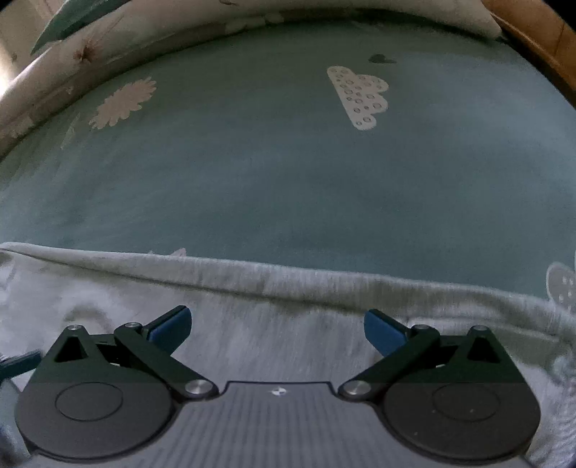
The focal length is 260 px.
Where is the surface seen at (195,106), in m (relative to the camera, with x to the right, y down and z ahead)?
(-0.099, -0.172, 0.282)

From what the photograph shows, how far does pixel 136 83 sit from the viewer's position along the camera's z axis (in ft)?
1.156

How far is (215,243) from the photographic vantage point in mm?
200

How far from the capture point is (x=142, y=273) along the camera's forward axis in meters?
0.199

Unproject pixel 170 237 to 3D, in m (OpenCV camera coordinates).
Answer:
(-0.088, -0.009, 0.209)

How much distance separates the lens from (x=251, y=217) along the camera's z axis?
204 mm

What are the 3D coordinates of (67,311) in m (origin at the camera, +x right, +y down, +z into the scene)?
(-0.207, 0.063, 0.198)

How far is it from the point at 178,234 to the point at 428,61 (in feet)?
1.294

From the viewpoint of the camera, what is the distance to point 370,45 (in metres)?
0.294

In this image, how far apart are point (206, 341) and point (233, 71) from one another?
1.088 ft

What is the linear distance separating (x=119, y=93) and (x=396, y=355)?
20.60 inches

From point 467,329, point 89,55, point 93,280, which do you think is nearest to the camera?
point 467,329

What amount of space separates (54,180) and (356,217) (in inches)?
16.50

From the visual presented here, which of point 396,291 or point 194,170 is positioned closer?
point 396,291

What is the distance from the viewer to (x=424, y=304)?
6.03 inches

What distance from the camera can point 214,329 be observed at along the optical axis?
0.567 ft

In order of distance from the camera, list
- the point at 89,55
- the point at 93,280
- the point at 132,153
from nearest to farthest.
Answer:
the point at 93,280
the point at 132,153
the point at 89,55

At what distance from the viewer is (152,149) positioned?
0.262m

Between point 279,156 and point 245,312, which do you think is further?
point 279,156

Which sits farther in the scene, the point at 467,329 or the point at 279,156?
the point at 279,156

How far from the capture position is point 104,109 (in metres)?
0.342

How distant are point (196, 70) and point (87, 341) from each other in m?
0.402

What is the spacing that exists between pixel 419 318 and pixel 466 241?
0.073 meters
